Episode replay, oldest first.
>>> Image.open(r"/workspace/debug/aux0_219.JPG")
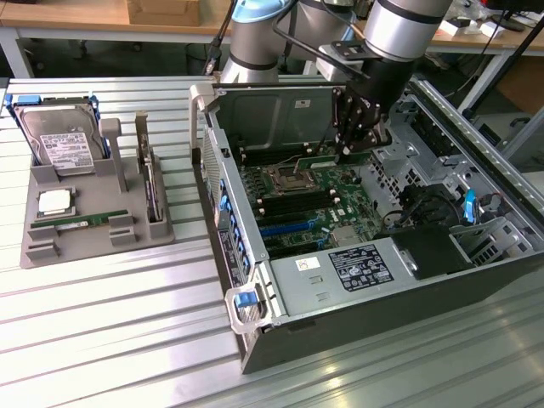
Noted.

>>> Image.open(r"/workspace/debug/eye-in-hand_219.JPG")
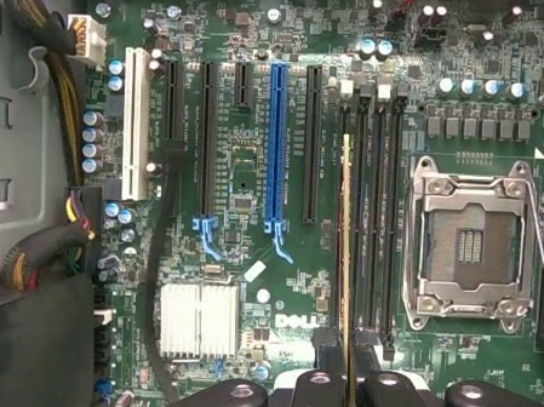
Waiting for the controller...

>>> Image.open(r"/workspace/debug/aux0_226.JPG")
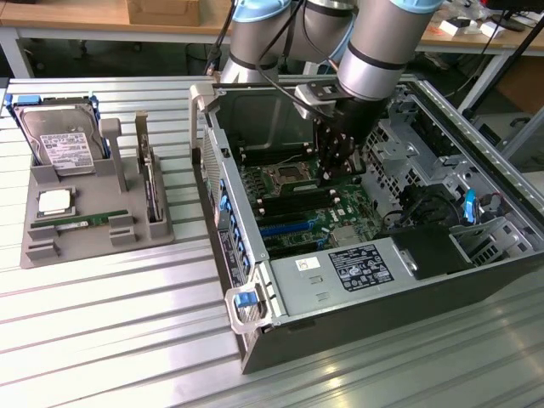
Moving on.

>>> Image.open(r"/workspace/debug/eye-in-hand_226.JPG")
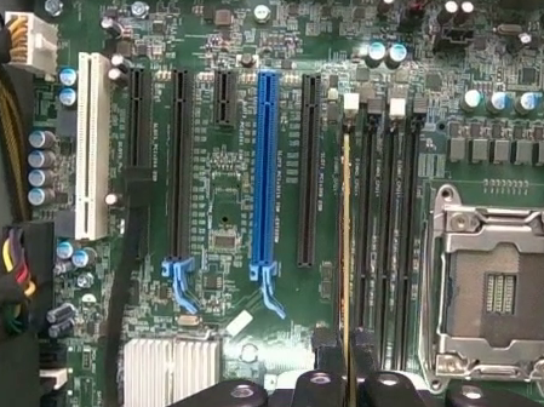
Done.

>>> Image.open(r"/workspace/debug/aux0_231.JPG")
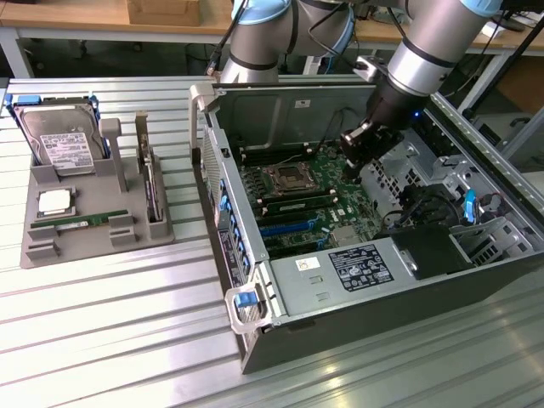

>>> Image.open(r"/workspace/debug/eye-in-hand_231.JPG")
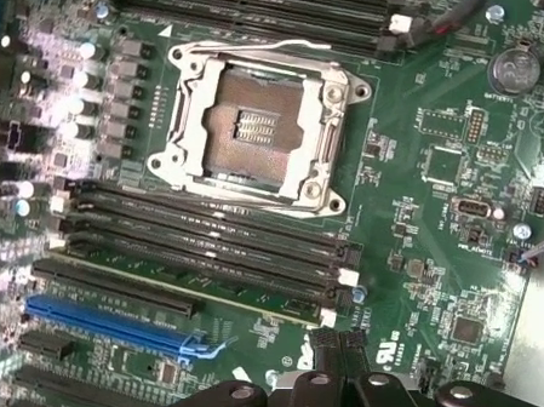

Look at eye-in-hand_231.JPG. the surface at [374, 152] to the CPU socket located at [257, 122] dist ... 5.9 cm
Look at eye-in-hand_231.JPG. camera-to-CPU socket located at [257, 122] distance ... 23.5 cm
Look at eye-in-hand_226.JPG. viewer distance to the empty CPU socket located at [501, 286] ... 22.1 cm
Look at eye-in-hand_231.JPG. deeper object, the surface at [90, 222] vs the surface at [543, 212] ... The surface at [90, 222]
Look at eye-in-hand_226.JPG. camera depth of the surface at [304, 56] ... 22.7 cm
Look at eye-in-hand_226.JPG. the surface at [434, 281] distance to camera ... 22.4 cm
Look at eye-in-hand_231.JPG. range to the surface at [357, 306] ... 23.1 cm
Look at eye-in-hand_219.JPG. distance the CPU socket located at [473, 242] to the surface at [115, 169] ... 21.5 cm
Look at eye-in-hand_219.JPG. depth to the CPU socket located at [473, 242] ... 27.0 cm
